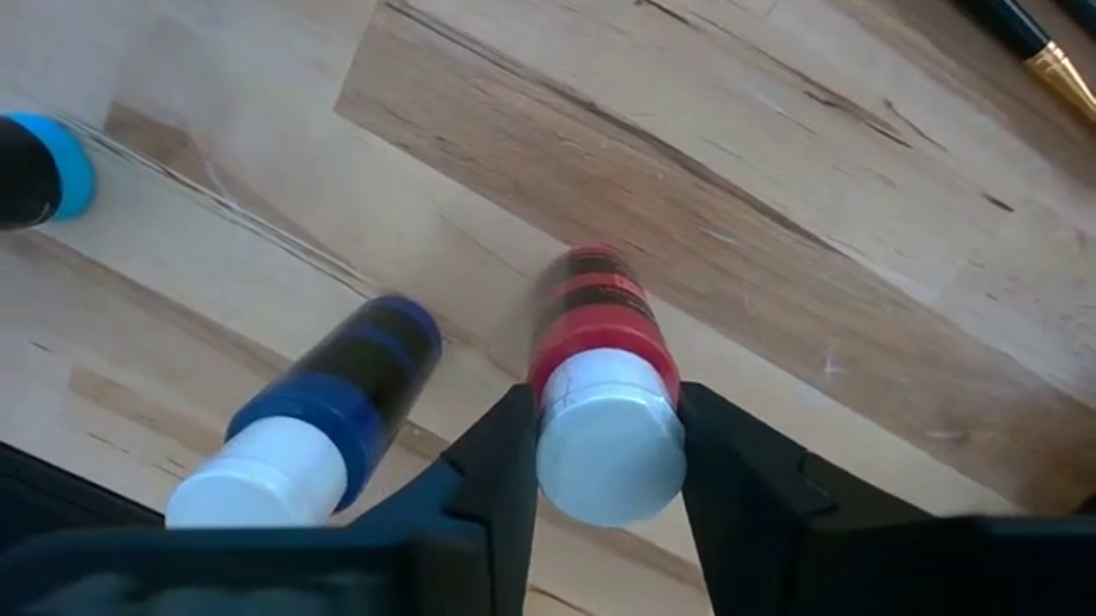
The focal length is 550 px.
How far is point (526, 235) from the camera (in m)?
0.18
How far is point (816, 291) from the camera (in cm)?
18.6
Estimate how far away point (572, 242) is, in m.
0.18
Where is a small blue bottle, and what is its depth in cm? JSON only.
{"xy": [47, 177], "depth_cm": 16.5}
